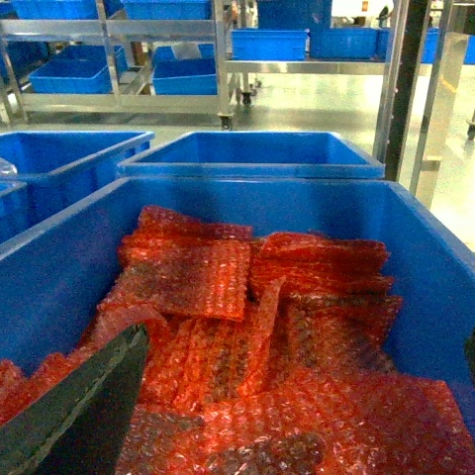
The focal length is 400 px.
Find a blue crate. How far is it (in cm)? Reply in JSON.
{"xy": [200, 153], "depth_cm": 92.8}
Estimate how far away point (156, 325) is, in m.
0.314
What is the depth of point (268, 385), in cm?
27.1
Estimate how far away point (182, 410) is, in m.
0.255
